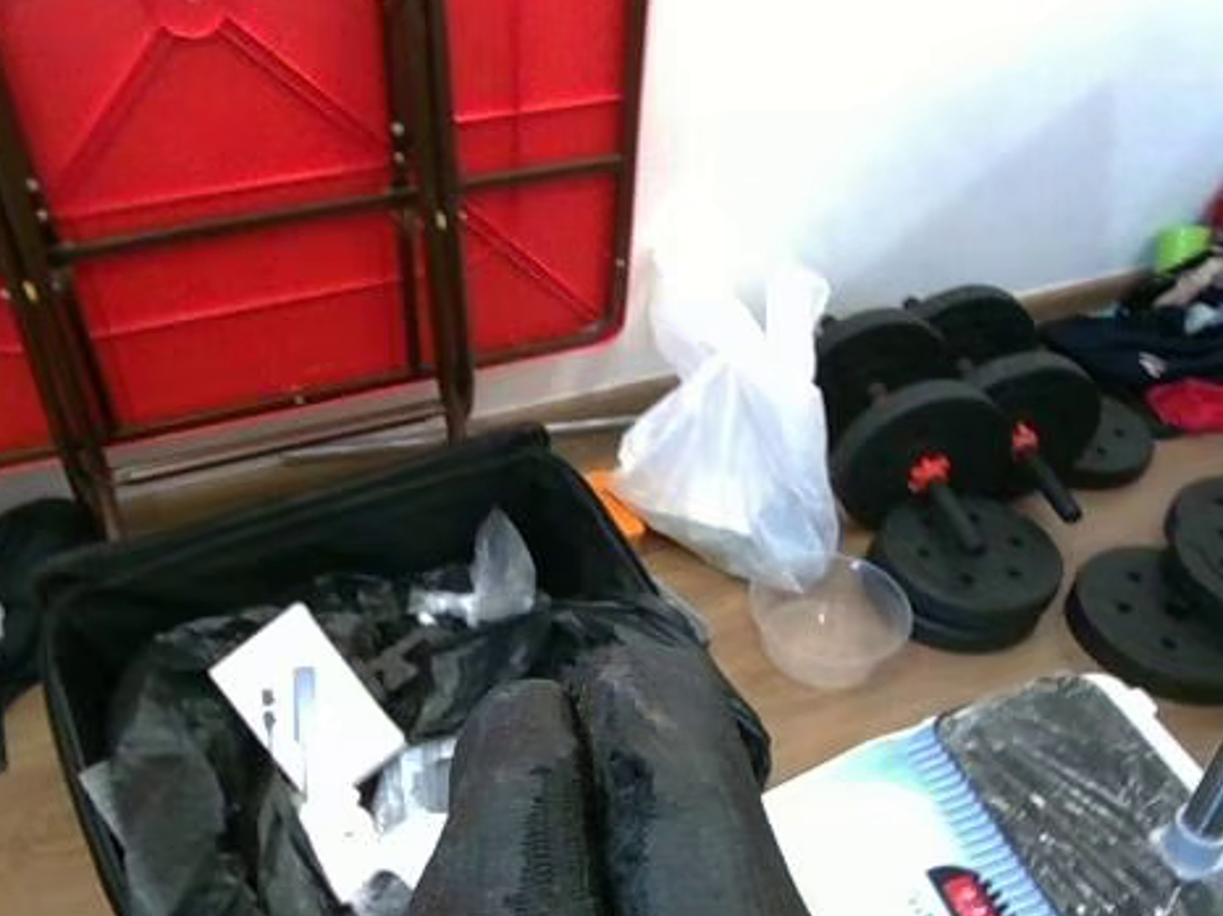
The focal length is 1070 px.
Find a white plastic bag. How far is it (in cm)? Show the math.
Pixel: (723, 463)
Edge pixels: (724, 569), (729, 283)
Size in pixels = √((729 - 724)² + (569 - 283)²) = 286 px
Real size ≈ 33.2 cm
Depth = focal length · real size / size in pixels = 1070 · 33.2 / 286 = 124.2 cm
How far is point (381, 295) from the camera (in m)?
1.142
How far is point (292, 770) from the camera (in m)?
0.892
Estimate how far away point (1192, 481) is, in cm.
138.4
